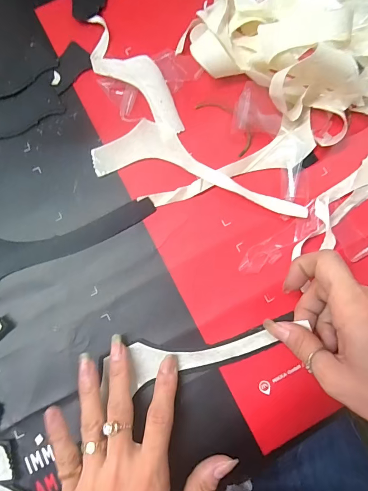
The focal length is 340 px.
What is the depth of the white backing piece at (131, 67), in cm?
29.9
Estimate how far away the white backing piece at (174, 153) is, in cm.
28.7
